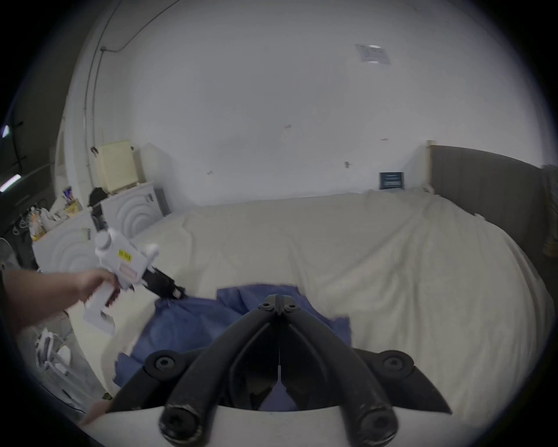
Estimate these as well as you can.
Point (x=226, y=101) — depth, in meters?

Estimated at 0.915 m.

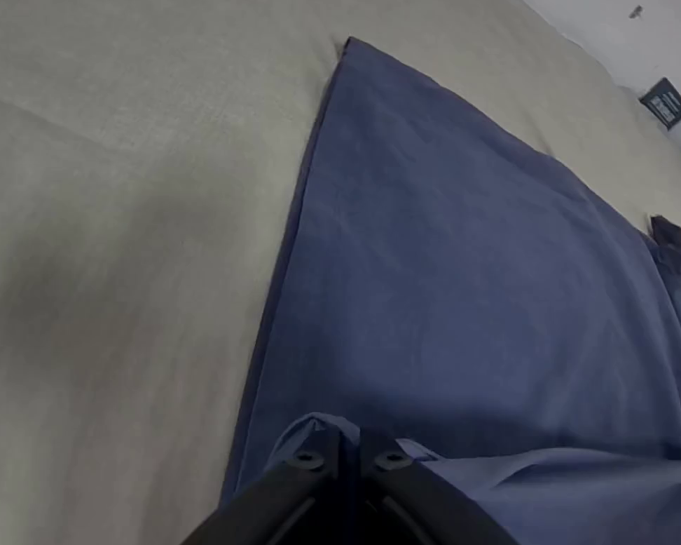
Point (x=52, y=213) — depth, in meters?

Estimated at 0.137 m.

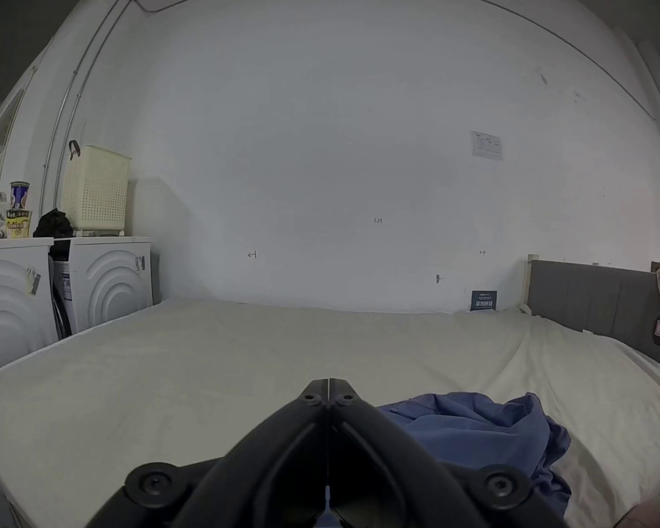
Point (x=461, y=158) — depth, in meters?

Estimated at 1.205 m.

